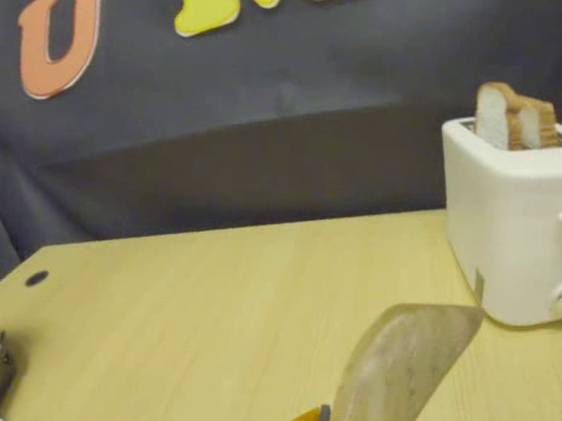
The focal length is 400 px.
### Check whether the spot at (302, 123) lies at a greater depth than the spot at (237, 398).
Yes

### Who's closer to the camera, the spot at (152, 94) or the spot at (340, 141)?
The spot at (340, 141)

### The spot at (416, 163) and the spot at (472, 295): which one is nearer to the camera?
The spot at (472, 295)

